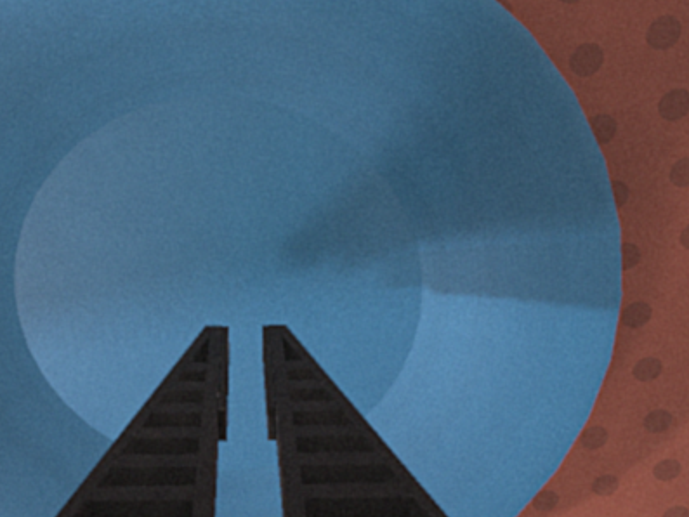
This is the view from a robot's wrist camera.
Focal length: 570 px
more distant: the spot at 367,351 or the spot at 670,429 = spot at 670,429
the spot at 472,408 to the plate located at 216,186 depth separation (inches) = 1.2
depth reading for the spot at 77,294 (inches) = 6.7
the spot at 21,335 camera distance (inches) = 6.8
the spot at 467,21 z-depth (inches) = 5.6
the spot at 25,382 z-depth (inches) = 7.0
